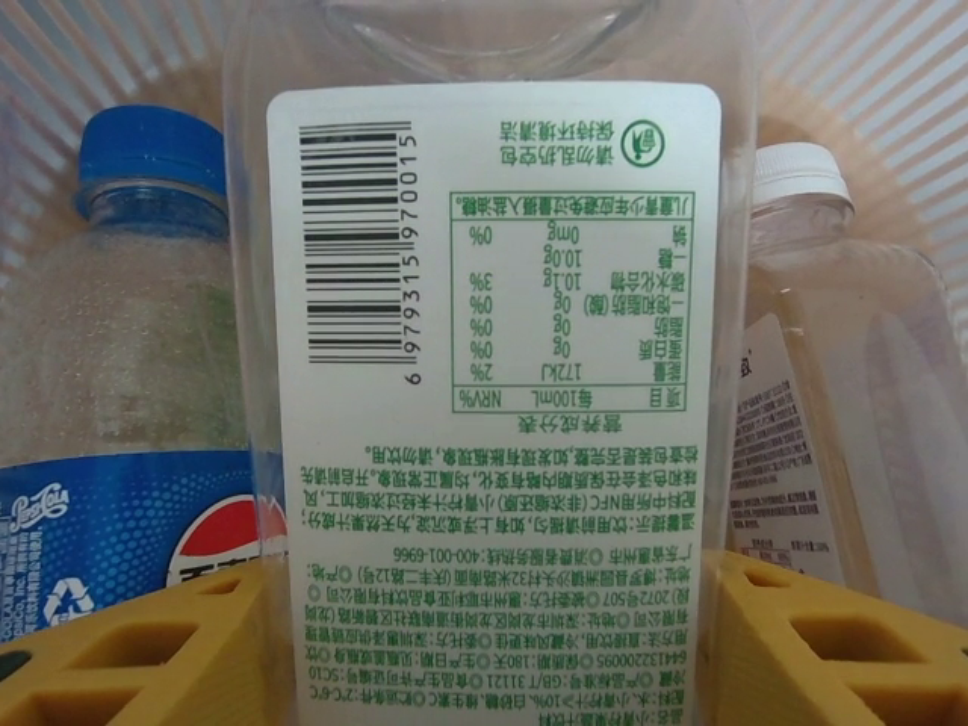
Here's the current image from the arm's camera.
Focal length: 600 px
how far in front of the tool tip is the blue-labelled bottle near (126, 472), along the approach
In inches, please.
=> The blue-labelled bottle near (126, 472) is 1.1 in ahead.
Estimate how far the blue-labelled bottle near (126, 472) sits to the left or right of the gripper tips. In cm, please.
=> That's 7.4 cm left.
